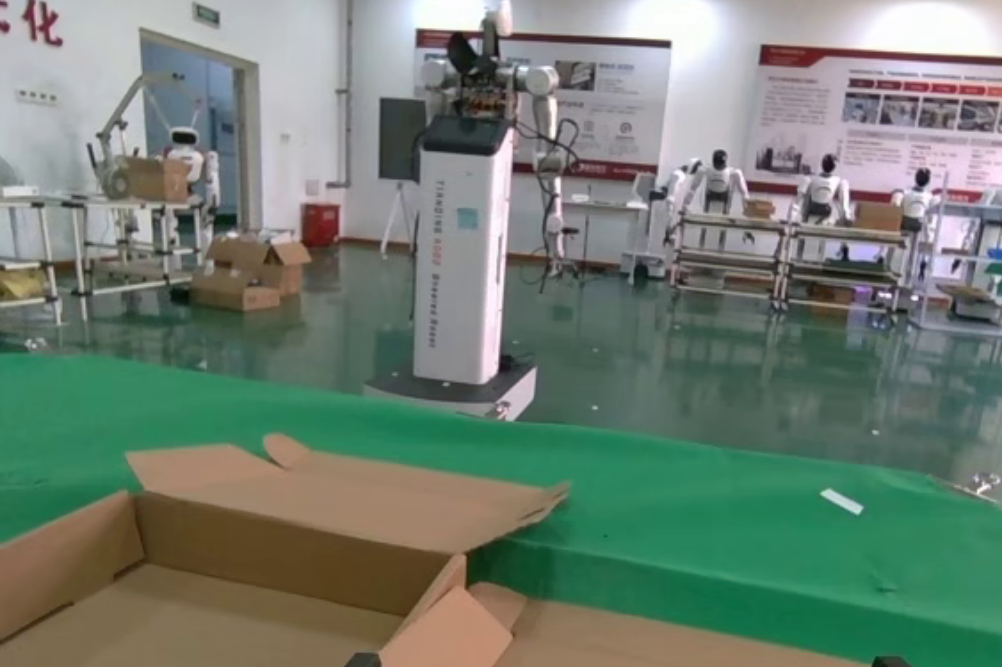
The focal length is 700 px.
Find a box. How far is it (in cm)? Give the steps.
Pixel: (872, 217)
Edge pixels: (857, 214), (901, 219)
Apparent span = √((901 - 857)² + (219 - 214)²) = 44 px
Physical span ≈ 35.2 cm
Depth = focal length × physical span / apparent span = 700 × 35.2 / 44 = 560.0 cm
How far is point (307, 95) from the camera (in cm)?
645.1
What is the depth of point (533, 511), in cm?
54.3
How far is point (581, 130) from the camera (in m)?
6.44
